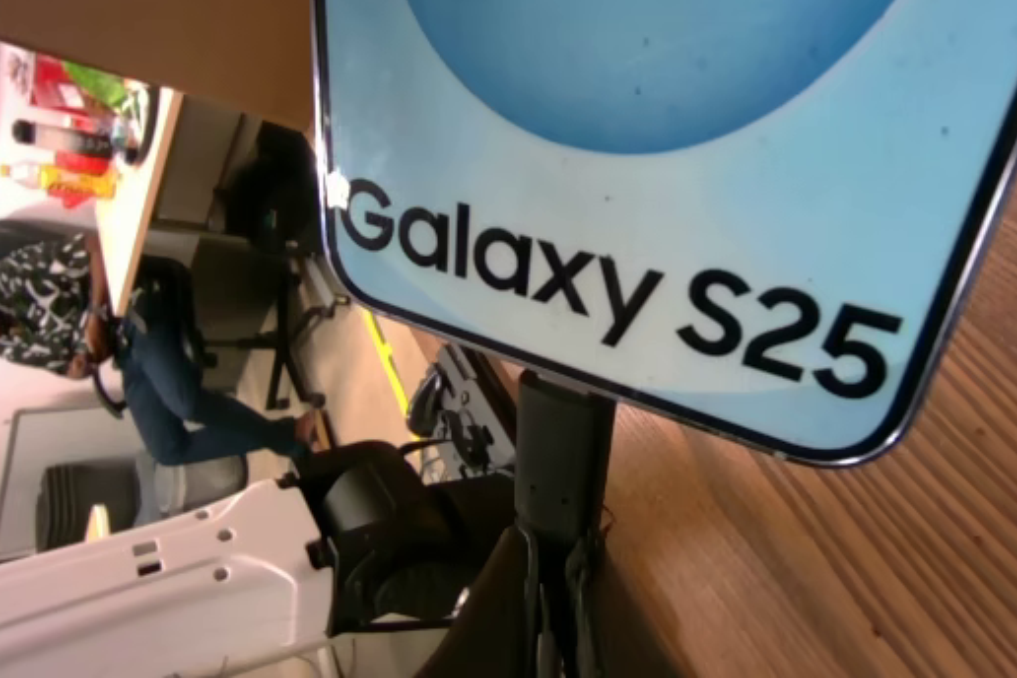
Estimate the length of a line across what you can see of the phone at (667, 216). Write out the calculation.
Actual size ≈ 6.7 cm
Edge pixels: (324, 216), (996, 216)
Size in pixels = 996 - 324 = 672 px
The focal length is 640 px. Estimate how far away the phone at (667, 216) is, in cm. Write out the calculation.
Depth = focal length * actual size / size in pixels = 640 * 6.7 / 672 = 6.4 cm
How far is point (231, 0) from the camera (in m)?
0.59
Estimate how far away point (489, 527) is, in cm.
36.1
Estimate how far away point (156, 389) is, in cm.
201.1
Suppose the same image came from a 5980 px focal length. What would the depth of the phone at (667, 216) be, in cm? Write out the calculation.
Depth = focal length * actual size / size in pixels = 5980 * 6.7 / 672 = 59.6 cm
